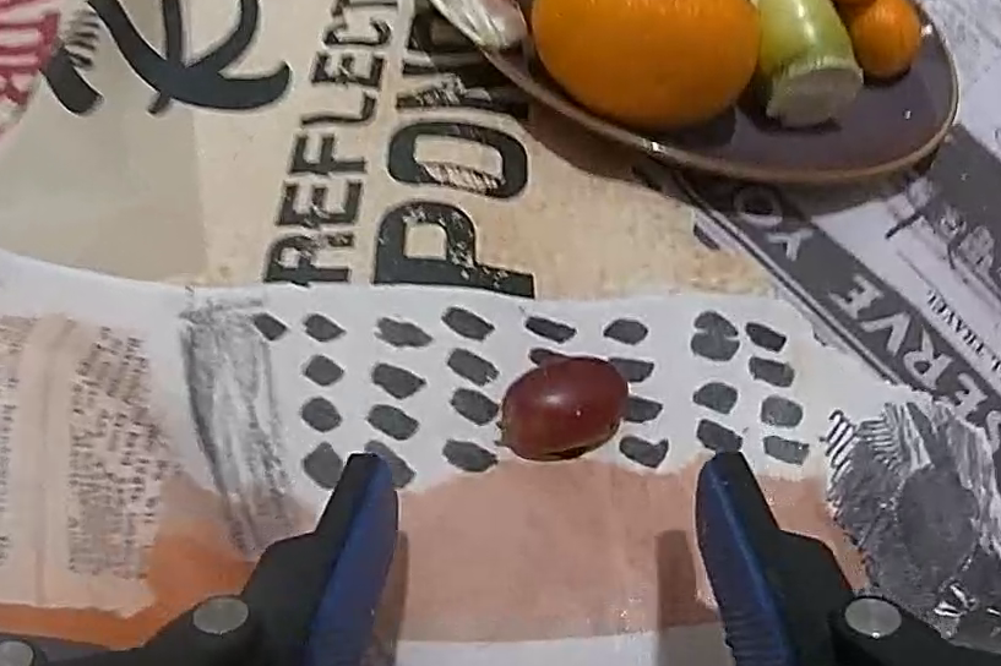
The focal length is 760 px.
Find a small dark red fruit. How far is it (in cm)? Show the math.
Location: (562, 405)
Edges: (501, 422), (628, 390)
Apparent size = √((628 − 501)² + (422 − 390)²) = 131 px
Physical size ≈ 2.9 cm
Depth = focal length × physical size / apparent size = 760 × 2.9 / 131 = 16.8 cm
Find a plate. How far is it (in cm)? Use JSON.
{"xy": [844, 136], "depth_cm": 23.6}
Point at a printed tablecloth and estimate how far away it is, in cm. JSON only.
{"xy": [330, 228], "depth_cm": 19.3}
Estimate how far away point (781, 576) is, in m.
0.087
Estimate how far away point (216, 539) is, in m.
0.132
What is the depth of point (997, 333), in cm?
20.0
